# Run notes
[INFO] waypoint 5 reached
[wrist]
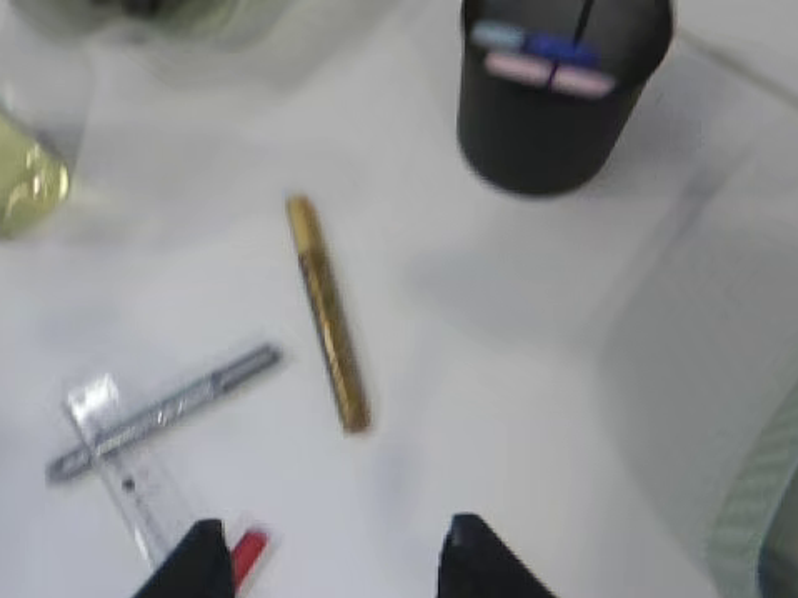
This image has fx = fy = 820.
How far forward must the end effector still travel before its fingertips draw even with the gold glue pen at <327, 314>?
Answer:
27.7 centimetres
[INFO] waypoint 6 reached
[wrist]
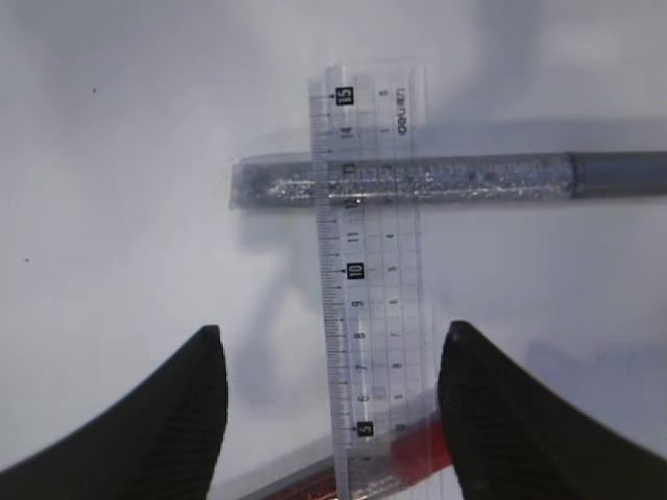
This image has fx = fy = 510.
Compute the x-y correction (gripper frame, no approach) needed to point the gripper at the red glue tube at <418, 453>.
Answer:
2.8 centimetres right and 6.0 centimetres down
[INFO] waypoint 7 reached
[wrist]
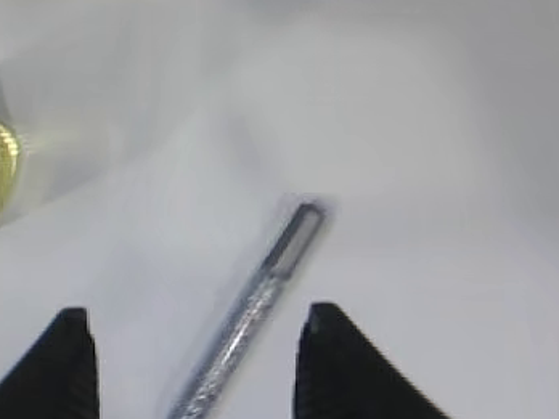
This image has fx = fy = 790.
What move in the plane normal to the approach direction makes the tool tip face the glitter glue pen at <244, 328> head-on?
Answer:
2.6 centimetres right and 13.2 centimetres down
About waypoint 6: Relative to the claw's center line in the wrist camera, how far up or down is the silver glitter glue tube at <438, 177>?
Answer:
2.6 centimetres up
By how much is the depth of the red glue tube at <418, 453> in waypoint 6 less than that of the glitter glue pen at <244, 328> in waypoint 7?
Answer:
17.4 centimetres
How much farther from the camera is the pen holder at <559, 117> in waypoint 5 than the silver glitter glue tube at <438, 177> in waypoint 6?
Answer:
17.8 centimetres
